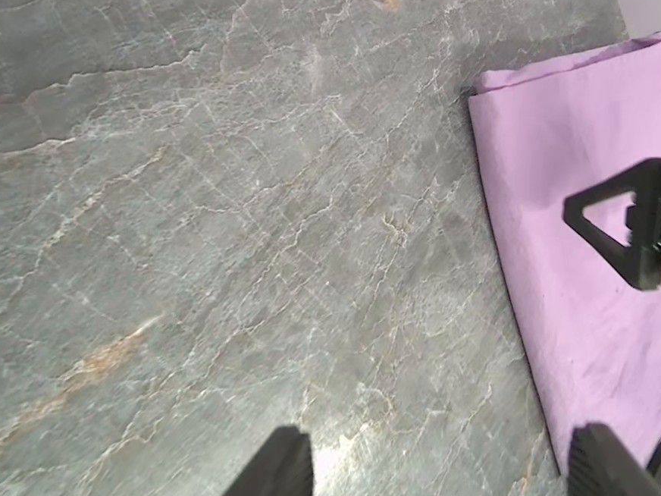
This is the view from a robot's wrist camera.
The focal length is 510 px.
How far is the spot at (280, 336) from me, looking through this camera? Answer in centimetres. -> 27.5
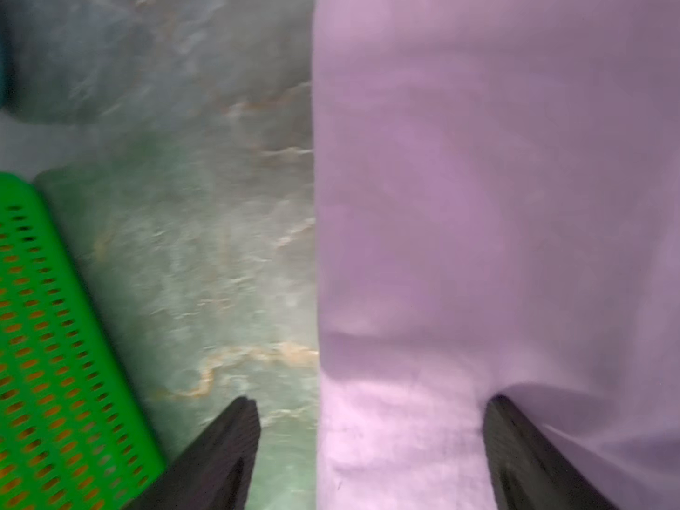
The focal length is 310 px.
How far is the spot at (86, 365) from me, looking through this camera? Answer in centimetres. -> 21.9
